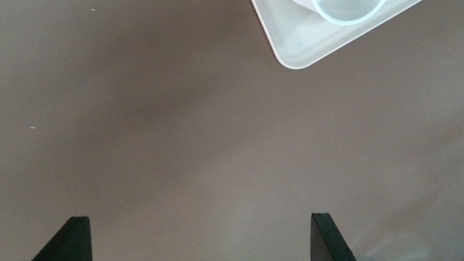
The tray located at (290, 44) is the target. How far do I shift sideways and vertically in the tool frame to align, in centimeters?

right: 8.8 cm, up: 8.2 cm

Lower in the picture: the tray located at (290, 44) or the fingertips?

the fingertips

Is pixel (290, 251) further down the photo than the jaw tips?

yes

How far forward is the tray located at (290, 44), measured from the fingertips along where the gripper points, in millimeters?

303 mm

